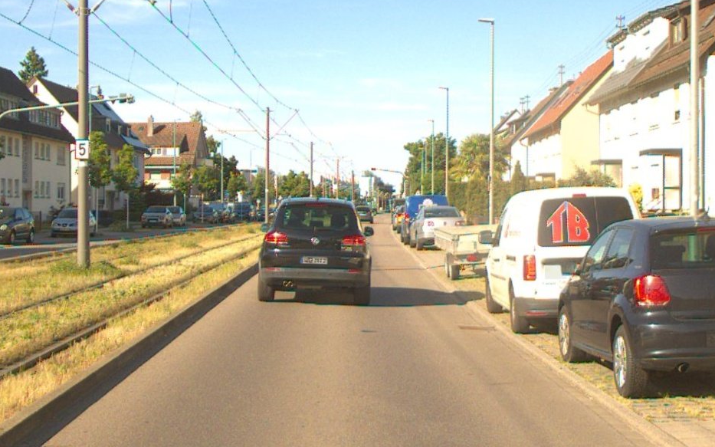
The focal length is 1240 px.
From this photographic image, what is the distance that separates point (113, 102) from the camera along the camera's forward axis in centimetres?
5257

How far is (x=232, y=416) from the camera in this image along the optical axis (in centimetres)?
931

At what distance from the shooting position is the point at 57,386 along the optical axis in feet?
32.9

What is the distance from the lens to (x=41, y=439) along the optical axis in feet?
27.3

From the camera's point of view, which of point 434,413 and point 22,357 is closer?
point 434,413

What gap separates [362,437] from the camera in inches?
341

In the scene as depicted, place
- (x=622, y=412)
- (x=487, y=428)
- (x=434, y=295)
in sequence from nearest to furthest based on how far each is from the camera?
(x=487, y=428) < (x=622, y=412) < (x=434, y=295)

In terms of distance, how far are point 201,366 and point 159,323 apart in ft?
10.9

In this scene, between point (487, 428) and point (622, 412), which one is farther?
point (622, 412)

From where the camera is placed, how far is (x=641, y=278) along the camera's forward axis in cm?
1015

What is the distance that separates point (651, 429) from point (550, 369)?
3671 mm

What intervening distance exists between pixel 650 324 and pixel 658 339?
0.15 m

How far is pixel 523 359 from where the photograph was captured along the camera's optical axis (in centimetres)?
1345

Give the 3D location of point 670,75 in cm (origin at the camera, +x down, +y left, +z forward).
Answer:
(-523, -1161, 4574)

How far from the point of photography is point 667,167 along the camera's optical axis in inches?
1739

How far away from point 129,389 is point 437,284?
1566 centimetres

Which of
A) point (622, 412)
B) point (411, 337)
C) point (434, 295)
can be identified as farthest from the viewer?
point (434, 295)

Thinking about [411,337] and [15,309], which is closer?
[411,337]

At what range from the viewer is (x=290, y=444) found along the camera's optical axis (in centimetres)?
836

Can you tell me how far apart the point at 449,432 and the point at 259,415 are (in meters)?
1.46

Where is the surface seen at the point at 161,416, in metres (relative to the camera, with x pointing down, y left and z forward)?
(1.39, 1.48, 9.36)

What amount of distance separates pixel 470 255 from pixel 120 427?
1743cm

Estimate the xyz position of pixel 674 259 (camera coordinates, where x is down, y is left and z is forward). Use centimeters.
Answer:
(28, -259, 1012)
